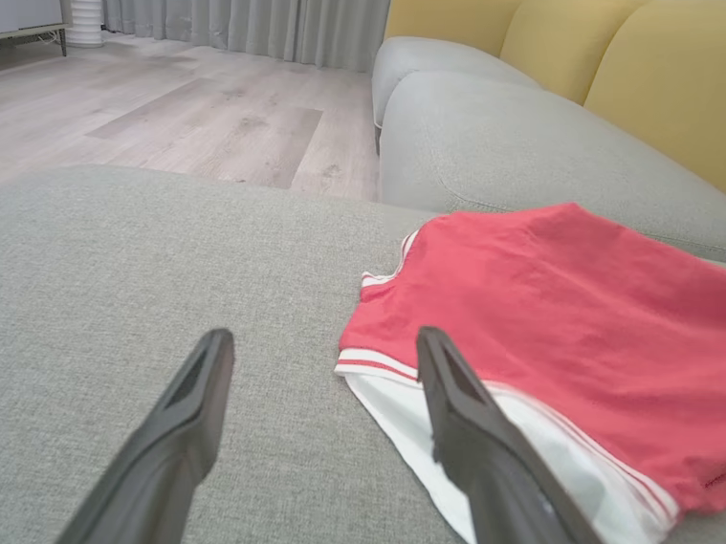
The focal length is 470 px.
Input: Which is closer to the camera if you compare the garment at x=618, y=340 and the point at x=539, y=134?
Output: The garment at x=618, y=340.
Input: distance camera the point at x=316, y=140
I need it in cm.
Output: 189.5 cm.
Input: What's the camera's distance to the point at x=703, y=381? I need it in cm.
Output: 25.0 cm.
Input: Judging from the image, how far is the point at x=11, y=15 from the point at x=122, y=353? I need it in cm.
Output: 261.2 cm.
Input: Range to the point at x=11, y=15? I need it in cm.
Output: 200.8 cm.
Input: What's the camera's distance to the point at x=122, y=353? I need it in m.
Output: 0.222 m.
